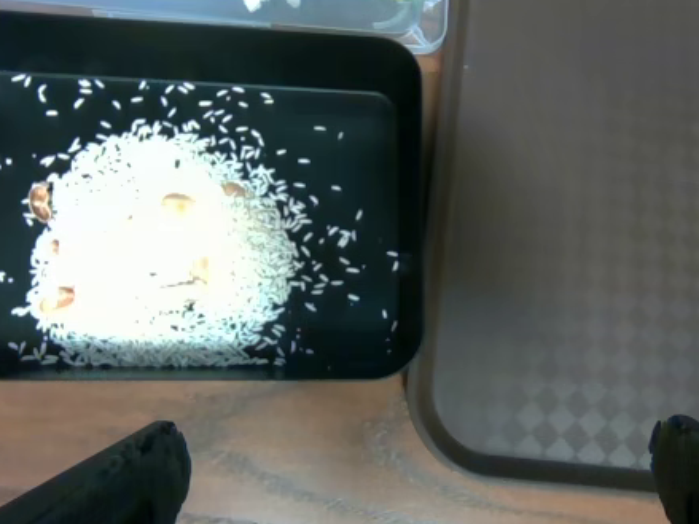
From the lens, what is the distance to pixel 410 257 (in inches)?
11.64

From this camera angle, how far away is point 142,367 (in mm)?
282

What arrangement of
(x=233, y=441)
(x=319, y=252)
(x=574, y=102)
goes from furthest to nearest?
1. (x=574, y=102)
2. (x=319, y=252)
3. (x=233, y=441)

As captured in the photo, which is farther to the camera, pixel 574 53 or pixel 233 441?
pixel 574 53

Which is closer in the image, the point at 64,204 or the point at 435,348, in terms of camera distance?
the point at 435,348

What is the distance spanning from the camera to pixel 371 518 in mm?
266

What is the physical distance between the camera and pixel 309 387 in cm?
28.2

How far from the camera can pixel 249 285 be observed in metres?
0.292

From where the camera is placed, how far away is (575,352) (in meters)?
0.281

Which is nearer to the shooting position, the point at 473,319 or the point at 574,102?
the point at 473,319

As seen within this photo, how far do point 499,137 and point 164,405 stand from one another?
245 mm

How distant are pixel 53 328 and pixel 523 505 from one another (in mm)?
263

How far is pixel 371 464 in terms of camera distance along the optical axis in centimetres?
27.2

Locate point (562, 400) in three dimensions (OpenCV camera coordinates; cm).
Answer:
(11.9, 7.7, 27.5)

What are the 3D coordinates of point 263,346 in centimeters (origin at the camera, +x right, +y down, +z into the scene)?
(-4.5, 4.5, 28.5)

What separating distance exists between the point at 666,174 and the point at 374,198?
0.189 metres

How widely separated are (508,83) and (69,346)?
29.7 cm

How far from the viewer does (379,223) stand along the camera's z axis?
30.2 cm

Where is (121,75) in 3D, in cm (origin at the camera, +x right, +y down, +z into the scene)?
(-13.3, -11.1, 32.5)

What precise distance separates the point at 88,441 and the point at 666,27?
17.33 inches

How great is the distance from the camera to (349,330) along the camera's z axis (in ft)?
0.943

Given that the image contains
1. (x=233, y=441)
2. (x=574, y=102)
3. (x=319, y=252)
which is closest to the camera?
(x=233, y=441)

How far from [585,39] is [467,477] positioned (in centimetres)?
29.1
